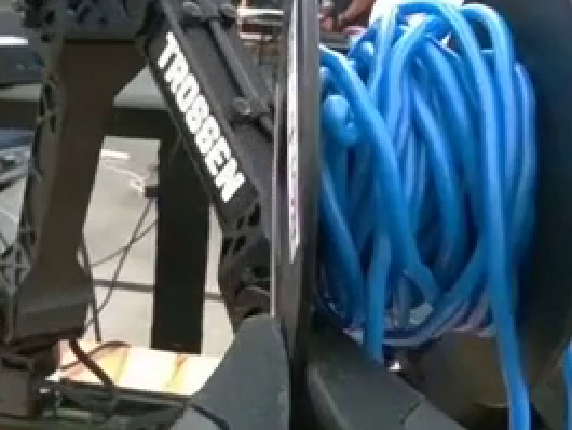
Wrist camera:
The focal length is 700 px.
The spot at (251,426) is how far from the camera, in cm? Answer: I'd say 6.8 centimetres.
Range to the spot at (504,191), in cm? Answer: 11.1 centimetres from the camera.
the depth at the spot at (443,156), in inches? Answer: The spot at (443,156) sits about 4.4 inches away.
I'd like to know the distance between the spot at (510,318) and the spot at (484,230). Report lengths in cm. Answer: Close to 1.5 centimetres.
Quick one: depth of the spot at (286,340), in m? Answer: About 0.093 metres.
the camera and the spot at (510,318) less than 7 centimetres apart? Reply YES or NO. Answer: NO
